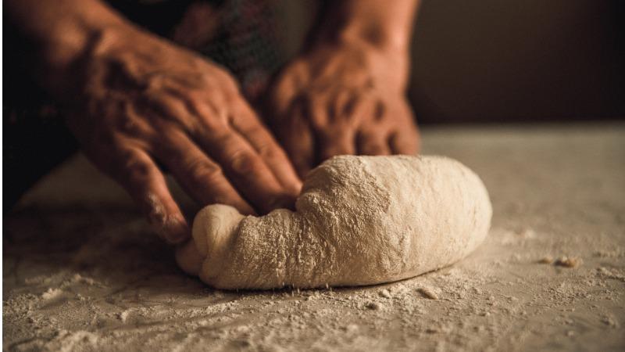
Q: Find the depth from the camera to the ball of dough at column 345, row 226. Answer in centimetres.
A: 52.5 cm.
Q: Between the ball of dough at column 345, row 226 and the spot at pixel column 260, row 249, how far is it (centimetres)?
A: 6.1 cm.
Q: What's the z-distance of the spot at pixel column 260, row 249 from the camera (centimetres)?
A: 52.4 cm.
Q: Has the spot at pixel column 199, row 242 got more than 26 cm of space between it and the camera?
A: Yes.
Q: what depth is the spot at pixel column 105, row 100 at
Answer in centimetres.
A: 63.0 cm.
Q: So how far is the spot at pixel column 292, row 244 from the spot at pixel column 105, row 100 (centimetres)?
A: 21.8 cm.
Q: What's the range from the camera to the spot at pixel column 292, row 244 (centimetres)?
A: 52.6 cm.
